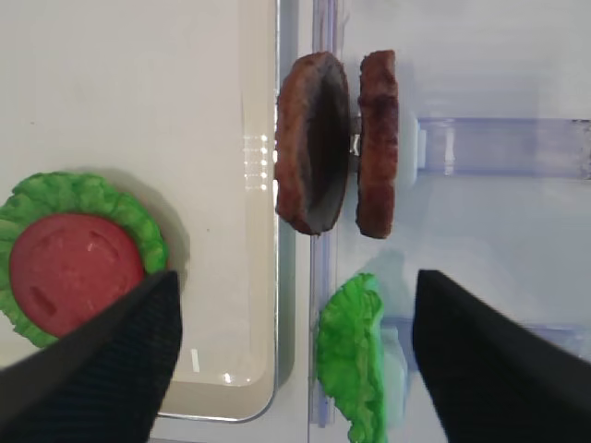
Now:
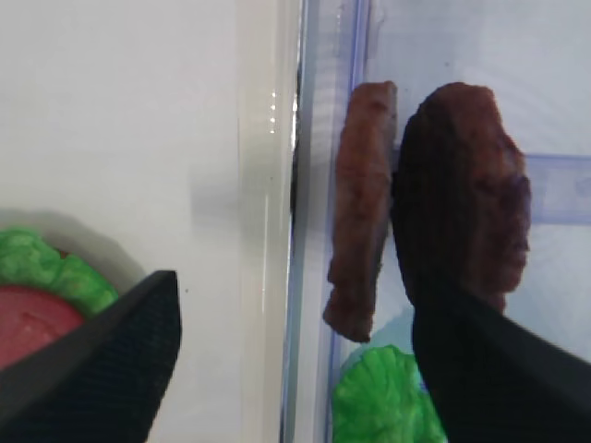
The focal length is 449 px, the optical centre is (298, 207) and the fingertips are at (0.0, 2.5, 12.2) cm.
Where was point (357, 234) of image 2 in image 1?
[286, 140]
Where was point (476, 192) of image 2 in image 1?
[361, 108]
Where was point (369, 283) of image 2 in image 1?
[298, 176]
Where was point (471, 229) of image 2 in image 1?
[361, 135]
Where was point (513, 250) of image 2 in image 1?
[385, 144]
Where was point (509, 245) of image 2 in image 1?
[381, 141]
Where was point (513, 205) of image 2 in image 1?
[382, 112]
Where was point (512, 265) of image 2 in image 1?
[386, 156]
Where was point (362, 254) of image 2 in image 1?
[289, 154]
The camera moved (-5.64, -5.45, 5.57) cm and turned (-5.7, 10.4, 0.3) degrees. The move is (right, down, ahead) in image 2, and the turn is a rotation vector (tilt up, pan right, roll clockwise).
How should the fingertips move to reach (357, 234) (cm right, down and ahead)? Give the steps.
Same point in image 1: (286, 140)
Lens distortion: small
With the camera's turn undone = (286, 140) rotated by (5.7, -10.4, -0.3) degrees = (201, 92)
Shift in x = 201 - 357 = -156 px
Pixels from centre = 201 - 298 = -97 px
Depth = (focal length · move right - pixels from centre · move ahead) / shift = (449 · (-5.64) - (-97) · 5.57) / (-156) = (-2532.36 - (-540.29)) / (-156) = -1992.07 / (-156) = 12.8 cm
Right of the camera = (x - centre x) · depth / focal length = (357 - 298) · 12.8 / 449 = 1.7 cm
Down from the camera = (y - centre y) · depth / focal length = (234 - 207) · 12.8 / 449 = 0.8 cm
From the fingertips = (right, down, depth) - fingertips = (1.7, 0.8, 12.8) - (0.0, 2.5, 12.2) = (1.7, -1.7, 0.6) cm
Is that point where the fingertips would close? maybe
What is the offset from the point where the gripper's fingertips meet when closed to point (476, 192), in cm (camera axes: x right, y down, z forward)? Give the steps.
Same point in image 1: (361, 108)
Lens distortion: small
With the camera's turn undone = (361, 108) rotated by (5.7, -10.4, -0.3) degrees = (279, 61)
Shift in x = 279 - 476 = -197 px
Pixels from centre = 279 - 298 = -19 px
Depth = (focal length · move right - pixels from centre · move ahead) / shift = (449 · (-5.64) - (-19) · 5.57) / (-197) = (-2532.36 - (-105.83)) / (-197) = -2426.53 / (-197) = 12.3 cm
Right of the camera = (x - centre x) · depth / focal length = (476 - 298) · 12.3 / 449 = 4.9 cm
Down from the camera = (y - centre y) · depth / focal length = (192 - 207) · 12.3 / 449 = -0.4 cm
From the fingertips = (right, down, depth) - fingertips = (4.9, -0.4, 12.3) - (0.0, 2.5, 12.2) = (4.9, -2.9, 0.1) cm
Is that point where the fingertips would close? no
